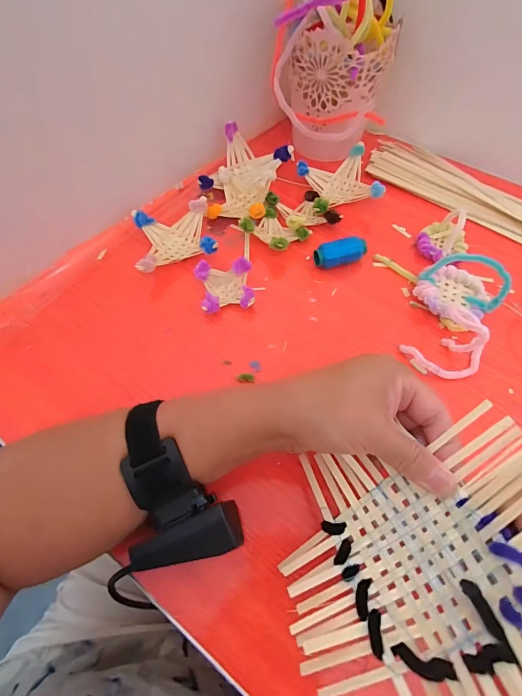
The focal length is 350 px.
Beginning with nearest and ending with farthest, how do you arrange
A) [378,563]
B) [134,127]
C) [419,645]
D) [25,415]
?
[419,645] < [378,563] < [25,415] < [134,127]

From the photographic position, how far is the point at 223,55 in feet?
1.519

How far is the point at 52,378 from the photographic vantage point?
1.044 feet

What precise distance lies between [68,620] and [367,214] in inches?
22.98

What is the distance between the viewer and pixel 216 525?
22.2cm

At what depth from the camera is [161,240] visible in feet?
1.302

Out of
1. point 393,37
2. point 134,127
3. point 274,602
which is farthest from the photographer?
point 134,127

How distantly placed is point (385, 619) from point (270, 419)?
0.126 metres

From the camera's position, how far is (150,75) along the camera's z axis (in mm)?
441

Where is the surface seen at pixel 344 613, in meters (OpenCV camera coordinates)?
(0.048, 0.152, 0.201)

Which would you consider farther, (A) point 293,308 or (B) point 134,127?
(B) point 134,127

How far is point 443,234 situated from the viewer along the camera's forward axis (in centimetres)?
39.4

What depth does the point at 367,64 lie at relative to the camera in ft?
1.228

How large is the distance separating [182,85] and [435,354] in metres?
0.463

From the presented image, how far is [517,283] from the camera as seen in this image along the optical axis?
0.372 m

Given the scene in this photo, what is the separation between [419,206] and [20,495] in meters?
0.475

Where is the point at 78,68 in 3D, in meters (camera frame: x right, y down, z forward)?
(-0.203, -0.311, 0.389)

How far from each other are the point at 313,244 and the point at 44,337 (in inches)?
11.75

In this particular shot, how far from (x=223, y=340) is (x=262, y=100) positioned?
38.3 cm

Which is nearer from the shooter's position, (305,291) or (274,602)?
(274,602)

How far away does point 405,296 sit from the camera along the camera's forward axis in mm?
365

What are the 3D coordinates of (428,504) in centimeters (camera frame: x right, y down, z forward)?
(10.1, 9.4, 21.1)
